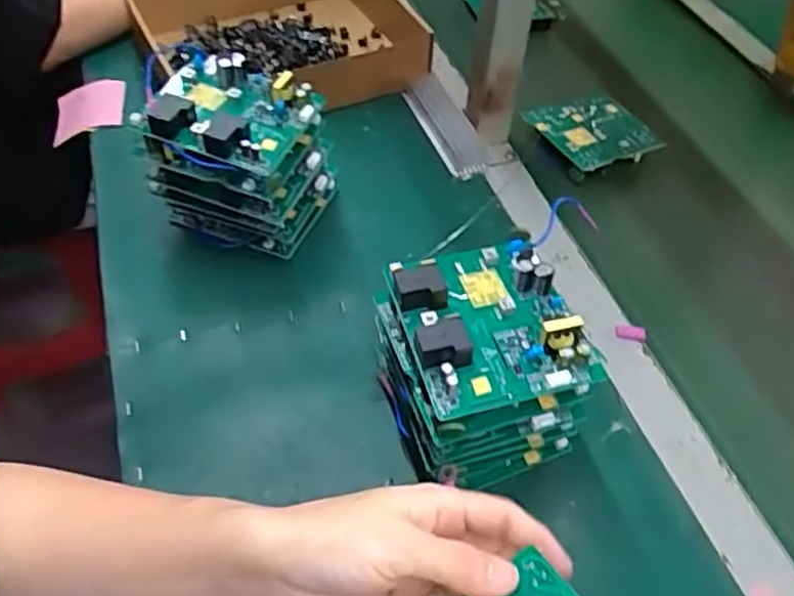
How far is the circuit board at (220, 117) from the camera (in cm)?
59.4
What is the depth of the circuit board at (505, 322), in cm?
47.4
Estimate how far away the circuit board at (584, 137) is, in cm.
81.5
